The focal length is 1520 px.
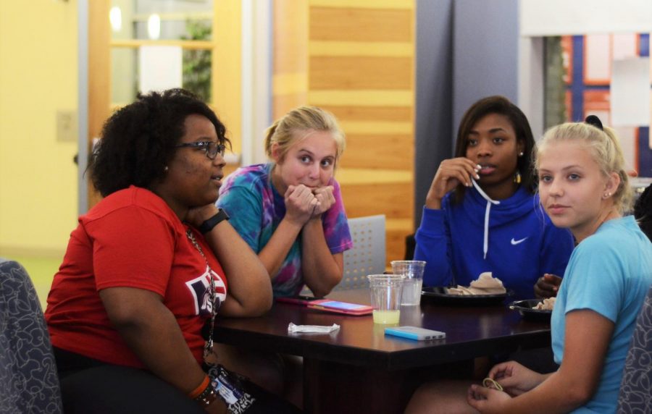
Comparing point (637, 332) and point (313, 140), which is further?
point (313, 140)

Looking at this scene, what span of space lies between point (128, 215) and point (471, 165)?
173 centimetres

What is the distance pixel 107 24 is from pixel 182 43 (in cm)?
59

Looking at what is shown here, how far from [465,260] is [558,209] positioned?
151 cm

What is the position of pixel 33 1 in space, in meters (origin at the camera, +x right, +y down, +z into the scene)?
(-1.67, -1.18, 8.67)

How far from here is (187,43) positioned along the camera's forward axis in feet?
27.7

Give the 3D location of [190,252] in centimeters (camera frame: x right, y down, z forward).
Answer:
(-29, 10, 328)

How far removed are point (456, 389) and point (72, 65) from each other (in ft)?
17.7

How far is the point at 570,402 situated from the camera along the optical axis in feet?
9.10

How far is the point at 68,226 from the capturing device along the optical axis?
8.67m

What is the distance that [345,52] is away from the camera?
25.3ft

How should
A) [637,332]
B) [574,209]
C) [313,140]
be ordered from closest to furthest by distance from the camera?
[637,332], [574,209], [313,140]

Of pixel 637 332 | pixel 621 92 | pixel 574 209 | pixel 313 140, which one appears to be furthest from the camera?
pixel 621 92

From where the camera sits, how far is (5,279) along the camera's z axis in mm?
2720

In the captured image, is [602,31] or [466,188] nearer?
[466,188]

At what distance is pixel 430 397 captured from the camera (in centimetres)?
329

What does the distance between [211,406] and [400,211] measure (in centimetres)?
480

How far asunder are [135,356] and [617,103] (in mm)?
4981

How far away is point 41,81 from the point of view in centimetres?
852

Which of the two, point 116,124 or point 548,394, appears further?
point 116,124

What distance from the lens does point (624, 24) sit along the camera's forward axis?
761 centimetres

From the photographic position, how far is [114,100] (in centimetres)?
827

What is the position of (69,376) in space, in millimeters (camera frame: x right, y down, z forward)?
(-509, 336, 3001)
